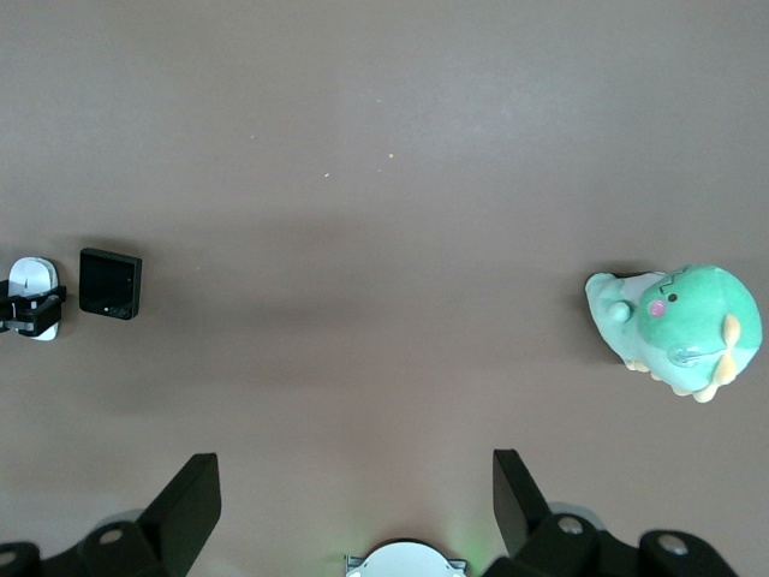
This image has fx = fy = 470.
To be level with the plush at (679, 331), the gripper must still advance 266 millimeters.
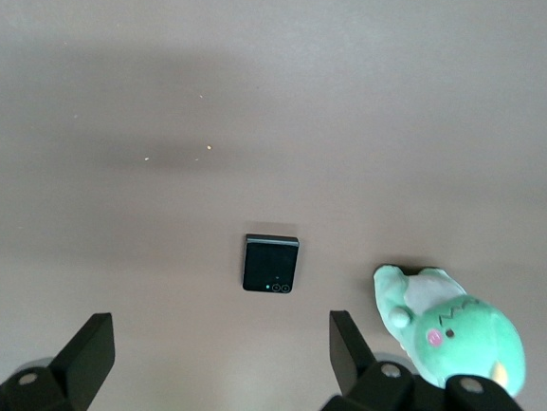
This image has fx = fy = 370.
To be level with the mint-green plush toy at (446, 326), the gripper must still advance 200 millimeters.
